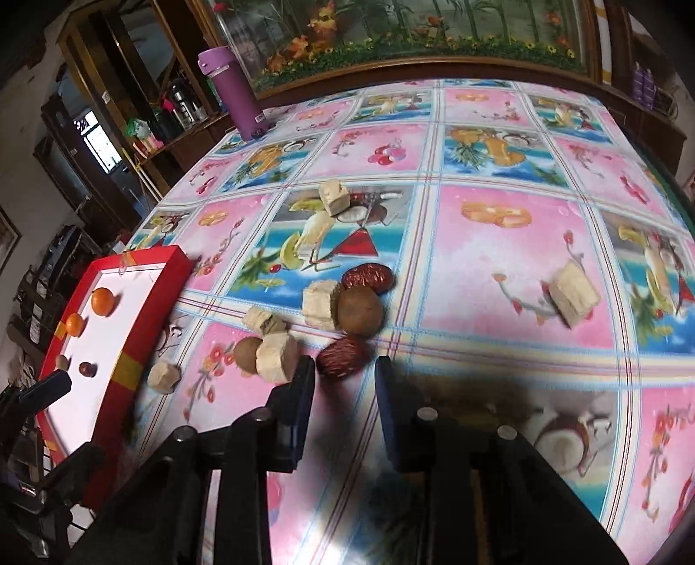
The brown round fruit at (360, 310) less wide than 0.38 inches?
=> No.
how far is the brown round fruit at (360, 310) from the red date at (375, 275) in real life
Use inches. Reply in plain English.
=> That's roughly 1.1 inches.
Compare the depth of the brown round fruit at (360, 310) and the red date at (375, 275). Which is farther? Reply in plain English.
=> The red date is deeper.
